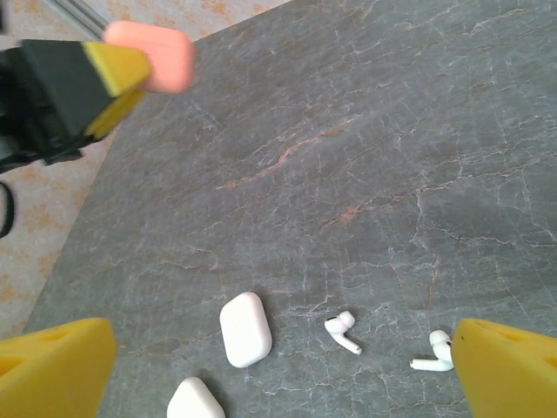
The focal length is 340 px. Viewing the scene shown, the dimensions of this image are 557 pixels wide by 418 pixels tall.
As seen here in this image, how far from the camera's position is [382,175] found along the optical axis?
0.977 ft

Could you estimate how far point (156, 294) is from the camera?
0.404 m

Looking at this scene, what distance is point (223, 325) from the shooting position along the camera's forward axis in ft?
0.999

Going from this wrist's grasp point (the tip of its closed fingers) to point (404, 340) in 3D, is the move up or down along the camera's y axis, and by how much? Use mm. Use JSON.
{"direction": "down", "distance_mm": 57}

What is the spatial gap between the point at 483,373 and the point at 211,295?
0.302 metres

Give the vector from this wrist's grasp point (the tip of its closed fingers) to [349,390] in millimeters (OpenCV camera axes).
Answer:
(48, 96, 147)

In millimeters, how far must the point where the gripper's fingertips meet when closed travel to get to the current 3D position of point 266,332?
204

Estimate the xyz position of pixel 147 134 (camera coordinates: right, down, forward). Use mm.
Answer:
(-236, -126, 595)

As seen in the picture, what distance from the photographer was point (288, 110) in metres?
0.406

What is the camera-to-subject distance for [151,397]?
0.341 metres

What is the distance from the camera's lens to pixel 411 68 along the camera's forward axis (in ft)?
1.076

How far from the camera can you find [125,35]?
229mm

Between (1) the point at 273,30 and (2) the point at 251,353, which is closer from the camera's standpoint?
(2) the point at 251,353

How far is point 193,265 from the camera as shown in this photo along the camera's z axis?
0.388 meters

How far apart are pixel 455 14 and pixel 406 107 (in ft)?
0.356

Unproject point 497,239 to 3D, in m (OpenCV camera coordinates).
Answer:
(0.145, 0.022, 0.228)

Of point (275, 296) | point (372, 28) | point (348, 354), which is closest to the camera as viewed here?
point (348, 354)

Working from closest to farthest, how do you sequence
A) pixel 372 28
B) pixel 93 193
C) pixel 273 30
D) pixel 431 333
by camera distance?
pixel 431 333, pixel 372 28, pixel 273 30, pixel 93 193

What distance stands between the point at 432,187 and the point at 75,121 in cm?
25.5

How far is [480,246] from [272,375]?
188 millimetres

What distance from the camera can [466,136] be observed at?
0.269m

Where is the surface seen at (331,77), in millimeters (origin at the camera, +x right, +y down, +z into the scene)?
(56, -146, 387)

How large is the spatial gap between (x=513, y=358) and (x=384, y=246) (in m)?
0.202

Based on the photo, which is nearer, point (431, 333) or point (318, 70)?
point (431, 333)

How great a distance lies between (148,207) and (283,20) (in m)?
0.338

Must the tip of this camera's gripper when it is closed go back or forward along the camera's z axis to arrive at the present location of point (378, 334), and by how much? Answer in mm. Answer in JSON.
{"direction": "forward", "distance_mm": 152}

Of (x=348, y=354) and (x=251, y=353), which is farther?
(x=251, y=353)
